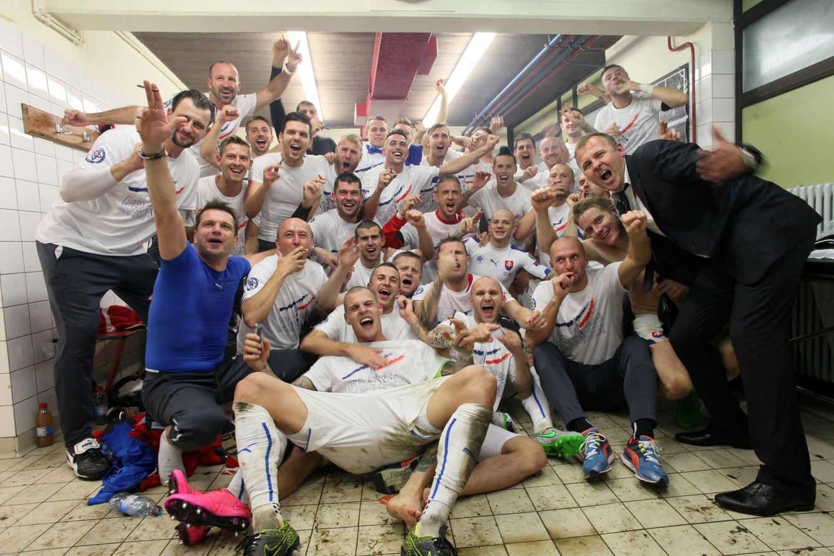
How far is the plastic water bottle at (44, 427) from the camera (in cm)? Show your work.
Endpoints: (44, 402), (44, 447)
True size ≈ 28.4 cm
Size in the image = 447 − 402 = 45 px
Focal length ≈ 480 px
Depth = focal length × true size / size in the image = 480 × 28.4 / 45 = 302.9 cm
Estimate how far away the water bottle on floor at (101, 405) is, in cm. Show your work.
Endpoints: (100, 385), (101, 424)
True size ≈ 28.5 cm
Size in the image = √((101 − 100)² + (424 − 385)²) = 39 px
Depth = focal length × true size / size in the image = 480 × 28.5 / 39 = 350.8 cm
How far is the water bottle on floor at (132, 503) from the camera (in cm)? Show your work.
Endpoints: (109, 500), (162, 511)
True size ≈ 24.7 cm
Size in the image = √((162 − 109)² + (511 − 500)²) = 54 px
Depth = focal length × true size / size in the image = 480 × 24.7 / 54 = 219.6 cm
